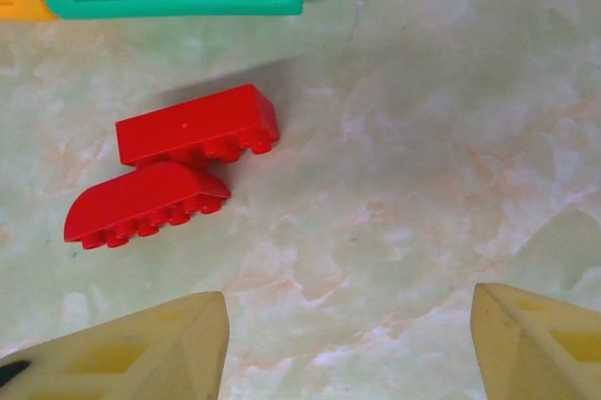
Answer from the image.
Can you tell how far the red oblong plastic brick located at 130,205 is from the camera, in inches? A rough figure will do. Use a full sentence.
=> In camera coordinates, the red oblong plastic brick located at 130,205 has a depth of 7in.
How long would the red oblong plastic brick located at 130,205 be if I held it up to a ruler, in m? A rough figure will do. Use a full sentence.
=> Physically, the red oblong plastic brick located at 130,205 is about 0.07m in length.
